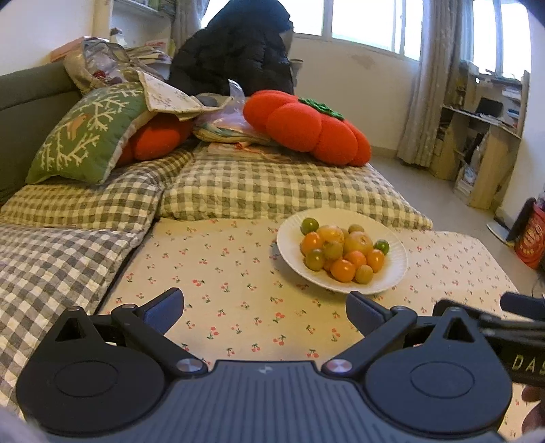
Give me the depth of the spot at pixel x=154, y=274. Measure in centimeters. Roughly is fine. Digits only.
37
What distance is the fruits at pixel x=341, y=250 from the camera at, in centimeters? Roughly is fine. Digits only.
34
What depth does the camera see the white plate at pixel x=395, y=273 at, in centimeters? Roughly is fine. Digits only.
34
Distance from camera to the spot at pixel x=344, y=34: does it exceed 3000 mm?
no
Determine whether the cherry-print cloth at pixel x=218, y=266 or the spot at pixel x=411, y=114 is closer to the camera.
cherry-print cloth at pixel x=218, y=266
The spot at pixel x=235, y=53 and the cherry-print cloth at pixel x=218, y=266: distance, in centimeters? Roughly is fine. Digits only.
115
